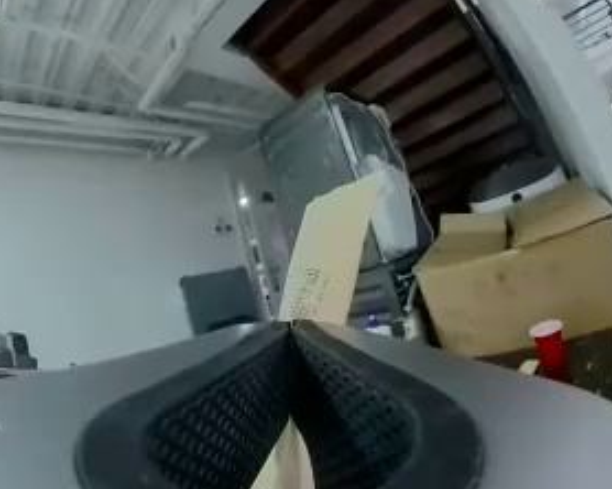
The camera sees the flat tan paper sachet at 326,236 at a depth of 0.15 metres.
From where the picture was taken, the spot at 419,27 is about 1.63 metres away.
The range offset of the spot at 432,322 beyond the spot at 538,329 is 0.27 metres.
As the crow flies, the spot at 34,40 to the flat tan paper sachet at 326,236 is 2.39 metres.
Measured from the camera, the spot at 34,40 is 1.42 metres away.
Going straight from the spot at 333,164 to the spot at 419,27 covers 1.11 metres.
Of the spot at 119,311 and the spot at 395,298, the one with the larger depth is the spot at 119,311.
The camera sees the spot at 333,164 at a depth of 1.38 metres.
